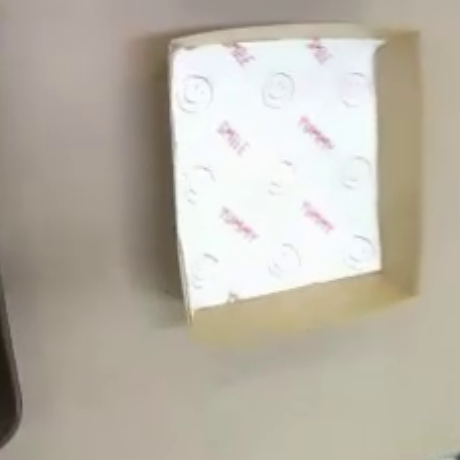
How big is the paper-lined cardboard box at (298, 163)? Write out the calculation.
True size ≈ 15.1 cm
Endpoints: (291, 27), (308, 327)
Apparent size = √((308 - 291)² + (327 - 27)²) = 300 px
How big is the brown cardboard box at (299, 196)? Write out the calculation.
True size ≈ 15.2 cm
Endpoints: (294, 25), (303, 329)
Apparent size = √((303 - 294)² + (329 - 25)²) = 304 px
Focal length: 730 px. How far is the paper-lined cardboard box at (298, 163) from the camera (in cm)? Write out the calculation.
Distance = focal length × true size / apparent size = 730 × 15.1 / 300 = 36.7 cm
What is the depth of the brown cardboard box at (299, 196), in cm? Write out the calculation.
Distance = focal length × true size / apparent size = 730 × 15.2 / 304 = 36.5 cm
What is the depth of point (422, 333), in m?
0.439
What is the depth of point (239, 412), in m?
0.404
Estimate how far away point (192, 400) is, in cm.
39.0
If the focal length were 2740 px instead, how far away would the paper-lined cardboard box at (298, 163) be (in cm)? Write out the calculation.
Distance = focal length × true size / apparent size = 2740 × 15.1 / 300 = 137.9 cm
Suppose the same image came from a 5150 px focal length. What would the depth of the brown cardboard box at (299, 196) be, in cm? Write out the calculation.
Distance = focal length × true size / apparent size = 5150 × 15.2 / 304 = 257.5 cm
